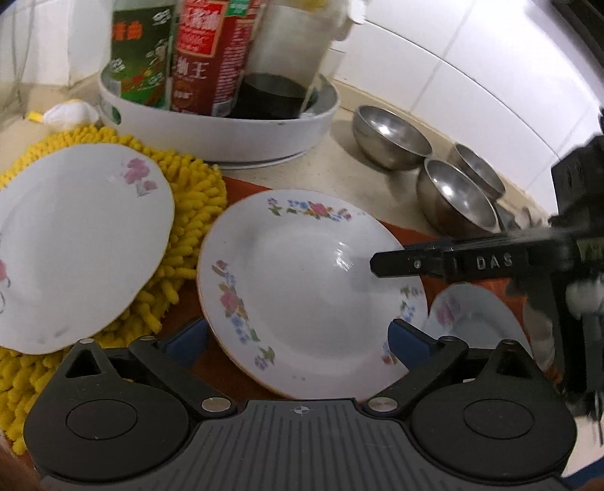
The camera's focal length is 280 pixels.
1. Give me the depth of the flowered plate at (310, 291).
The flowered plate at (310, 291) sits about 0.193 metres away.
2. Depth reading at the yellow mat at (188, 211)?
Its depth is about 0.186 metres.
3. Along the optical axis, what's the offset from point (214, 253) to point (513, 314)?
Roughly 0.065 metres.
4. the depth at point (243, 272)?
Its depth is about 0.181 metres.
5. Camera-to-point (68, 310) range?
Somewhere near 0.115 metres.
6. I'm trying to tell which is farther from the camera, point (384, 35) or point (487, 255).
Point (384, 35) lies farther out.
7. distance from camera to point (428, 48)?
I'd estimate 0.332 metres.
